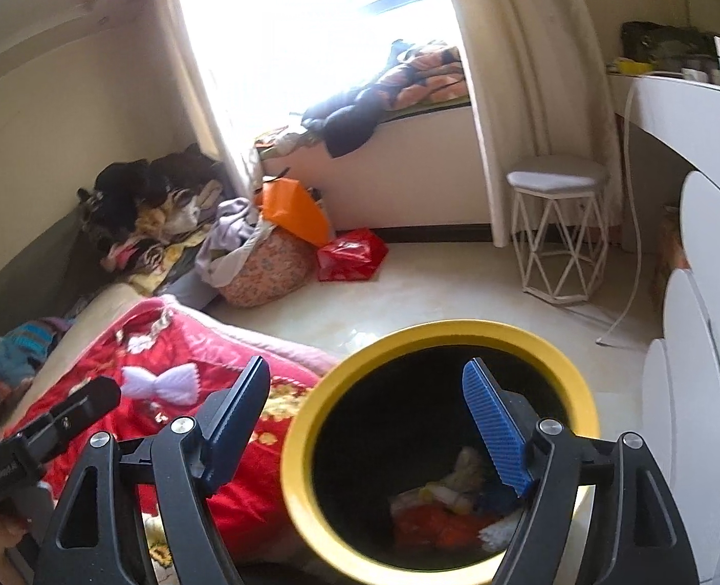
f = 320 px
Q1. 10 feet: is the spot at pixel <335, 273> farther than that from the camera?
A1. No.

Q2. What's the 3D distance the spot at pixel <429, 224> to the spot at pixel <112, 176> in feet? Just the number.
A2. 6.2

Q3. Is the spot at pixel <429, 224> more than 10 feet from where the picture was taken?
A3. No.

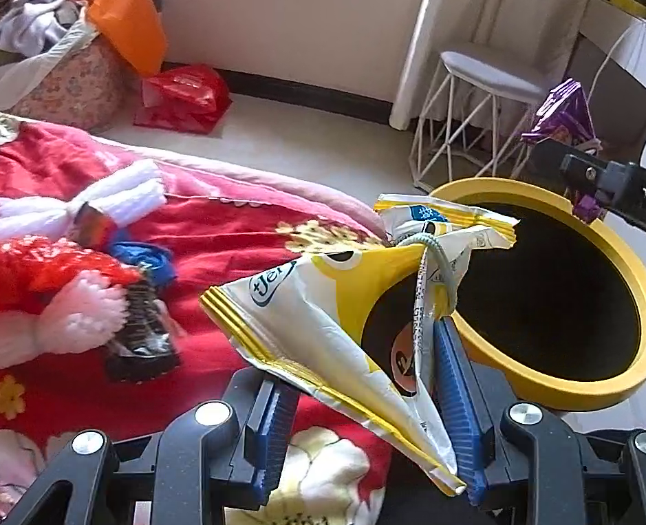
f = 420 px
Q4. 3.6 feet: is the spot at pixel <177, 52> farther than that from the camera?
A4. Yes.

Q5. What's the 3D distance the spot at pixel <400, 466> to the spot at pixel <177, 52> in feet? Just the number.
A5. 5.6

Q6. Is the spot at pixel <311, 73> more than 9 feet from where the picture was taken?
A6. No.

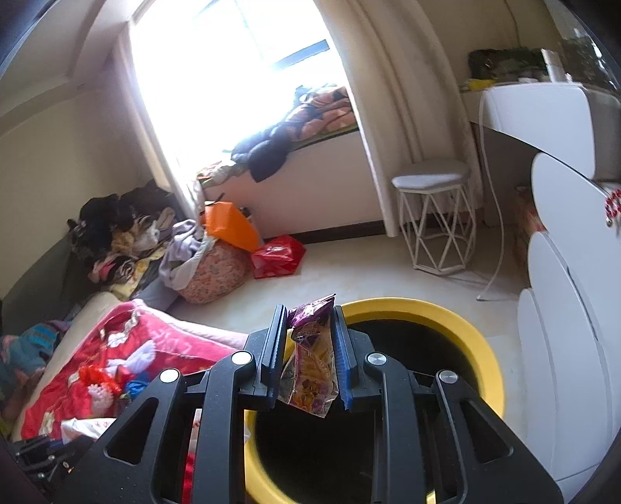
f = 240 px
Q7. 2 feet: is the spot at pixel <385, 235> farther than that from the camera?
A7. Yes.

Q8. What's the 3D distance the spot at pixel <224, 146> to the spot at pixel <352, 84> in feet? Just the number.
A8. 4.9

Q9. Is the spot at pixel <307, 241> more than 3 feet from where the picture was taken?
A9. Yes.

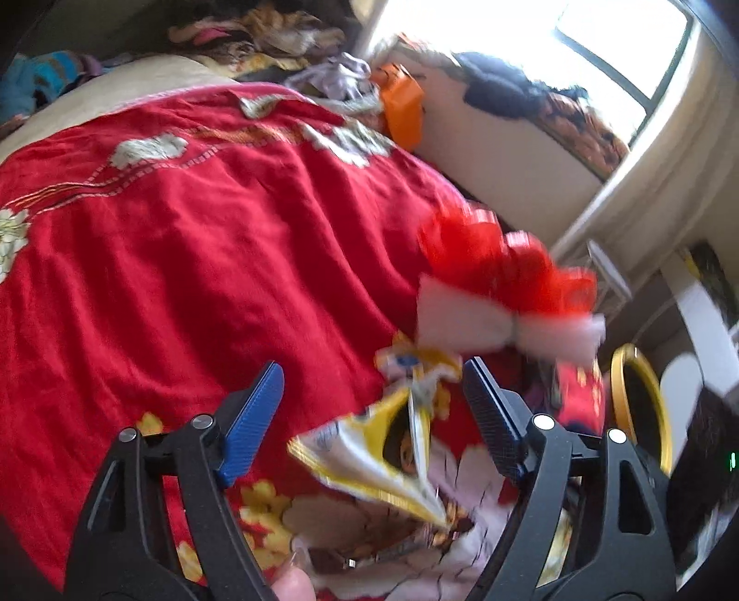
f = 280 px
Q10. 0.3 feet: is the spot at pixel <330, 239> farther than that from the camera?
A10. Yes.

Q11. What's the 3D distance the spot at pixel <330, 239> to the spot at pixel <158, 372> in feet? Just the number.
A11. 0.5

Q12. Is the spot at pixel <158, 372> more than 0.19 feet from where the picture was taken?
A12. Yes.

